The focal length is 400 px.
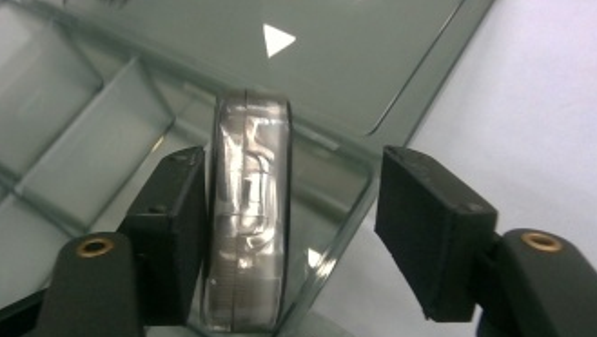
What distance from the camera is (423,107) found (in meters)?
0.17

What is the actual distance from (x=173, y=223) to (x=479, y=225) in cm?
5.8

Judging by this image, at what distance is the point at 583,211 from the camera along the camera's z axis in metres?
0.15

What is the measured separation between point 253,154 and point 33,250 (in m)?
0.12

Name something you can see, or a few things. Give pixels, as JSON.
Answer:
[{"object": "round clear case", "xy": [249, 209]}]

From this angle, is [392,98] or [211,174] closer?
[211,174]

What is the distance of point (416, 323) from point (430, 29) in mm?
129

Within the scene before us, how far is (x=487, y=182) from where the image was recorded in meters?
0.16

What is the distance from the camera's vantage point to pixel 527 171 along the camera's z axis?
15.9 cm

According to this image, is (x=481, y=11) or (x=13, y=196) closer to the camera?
(x=13, y=196)

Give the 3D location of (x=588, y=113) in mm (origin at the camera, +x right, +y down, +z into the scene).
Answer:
(115, -22, 167)

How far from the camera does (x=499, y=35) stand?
7.42 inches

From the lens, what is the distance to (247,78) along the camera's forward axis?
0.18 m

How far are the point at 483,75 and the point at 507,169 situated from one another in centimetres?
4.6

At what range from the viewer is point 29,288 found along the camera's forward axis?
0.469 ft

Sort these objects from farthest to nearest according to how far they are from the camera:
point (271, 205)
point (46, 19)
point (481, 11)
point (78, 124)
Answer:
point (481, 11), point (46, 19), point (78, 124), point (271, 205)

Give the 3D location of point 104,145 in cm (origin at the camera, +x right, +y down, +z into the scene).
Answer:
(-7.5, -0.9, 14.7)

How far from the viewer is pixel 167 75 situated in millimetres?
139
